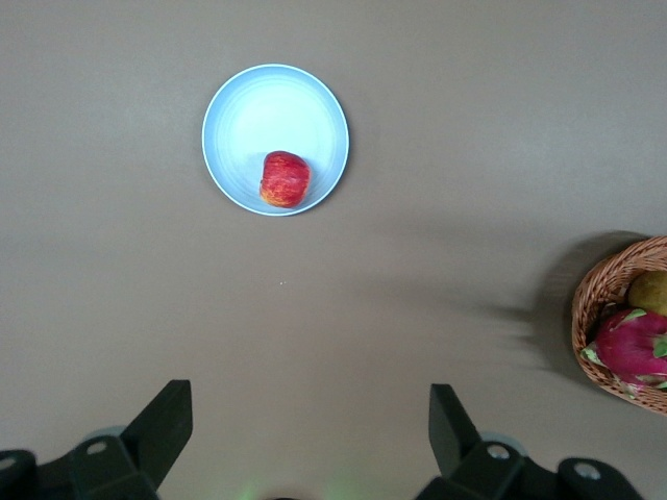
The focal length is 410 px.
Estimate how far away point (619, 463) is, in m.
0.674
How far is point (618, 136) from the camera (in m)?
0.561
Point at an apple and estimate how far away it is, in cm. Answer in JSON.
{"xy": [286, 177], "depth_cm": 50.3}
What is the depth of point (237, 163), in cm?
56.7
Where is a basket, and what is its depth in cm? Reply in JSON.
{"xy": [602, 286], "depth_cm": 59.4}
